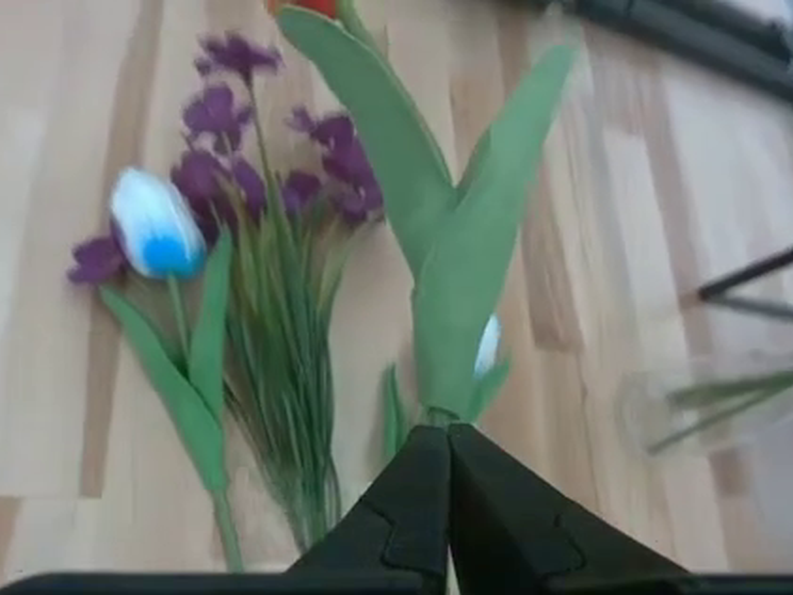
The estimated length of the white-and-blue tulip is 0.050 m.
Width-wise, the white-and-blue tulip comes in at 0.032 m.
The distance between the camera and the white-and-blue tulip comes out to 0.251 m.
The z-distance from the camera to the single stem is 0.117 m.
